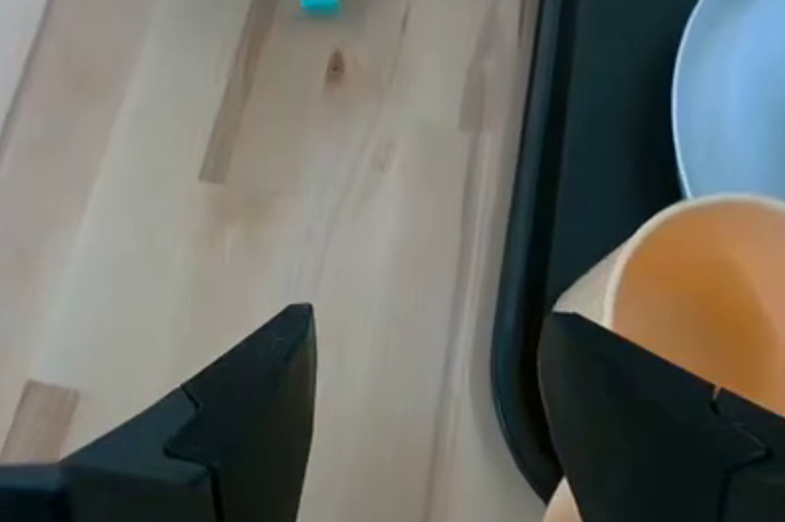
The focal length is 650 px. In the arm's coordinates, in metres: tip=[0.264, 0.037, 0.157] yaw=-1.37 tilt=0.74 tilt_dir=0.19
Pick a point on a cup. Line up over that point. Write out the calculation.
Cup: at (735, 287)
Going straight down, the gripper lands at: (392, 424)
Gap right in the image ≈ 0.120 m
Gap up in the image ≈ 0.042 m
Image right, in the arm's axes = (cos(yaw), sin(yaw)) = (cos(-1.37), sin(-1.37)) = (0.199, -0.980)
Image up, in the arm's axes = (-sin(yaw), cos(yaw)) = (0.980, 0.199)
Move = gap right * image right + gap up * image up = 0.120 * (0.199, -0.980) + 0.042 * (0.980, 0.199) = (0.065, -0.109) m
Target = tip + move = (0.264, 0.037) + (0.065, -0.109) = (0.329, -0.072) m
Distance to move = sqrt(0.065^2 + (-0.109)^2) = 0.127 m
Lined up already (within 0.02 m)? 0.127 >= 0.02, so no
